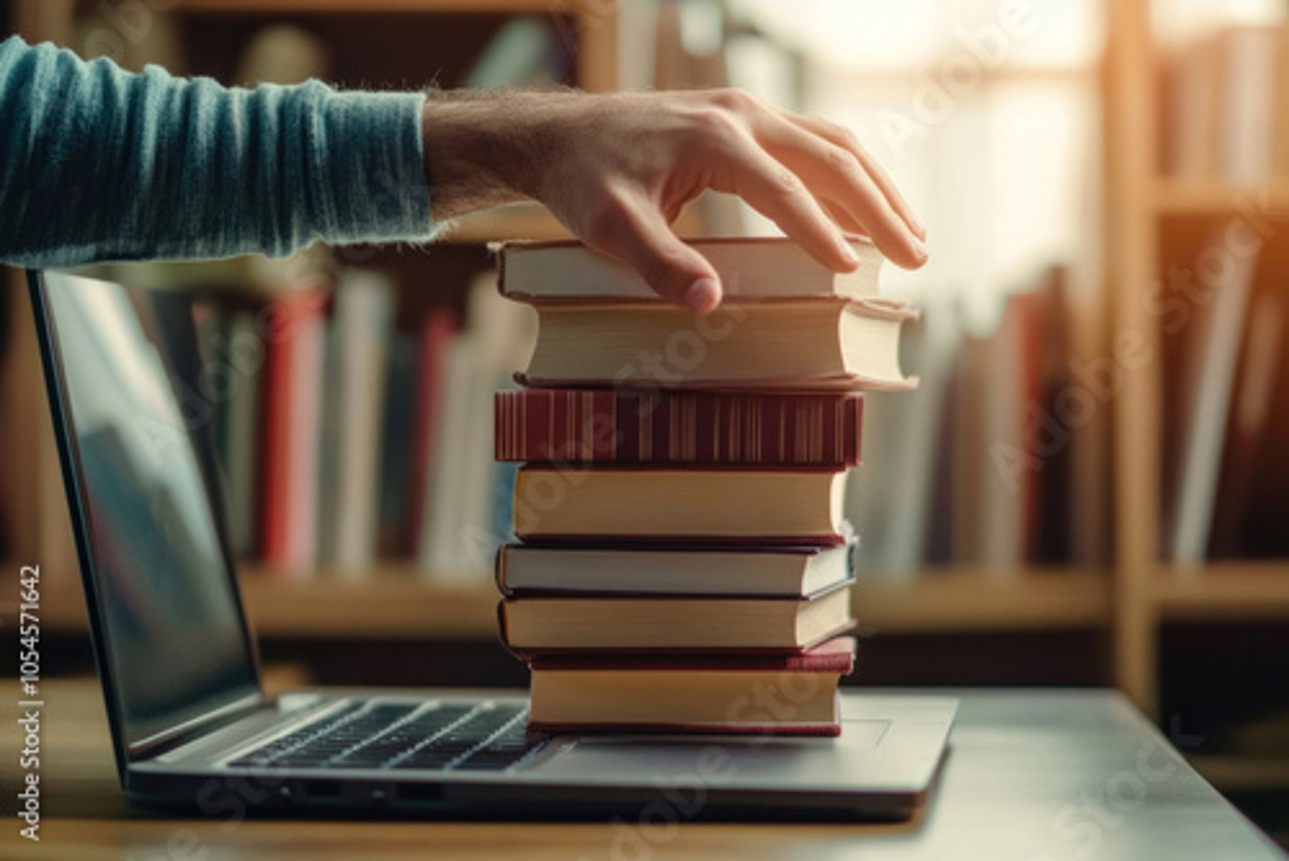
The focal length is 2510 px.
the depth at the laptop? 112.7 cm
The laptop keyboard is how far from the camera? 110.1 cm
Taking 70 cm as the threshold, is the top book of stack at 725,256 beyond it from the camera? True or false? True
Give me the range from the camera to the red book cover at 679,426. 107.8 cm
Is the camera more than 62 cm away from point 736,552? True or false? True
what depth is the hardcover book at 720,346 at 108.2 cm
what depth is point 769,261 at 106.5 cm
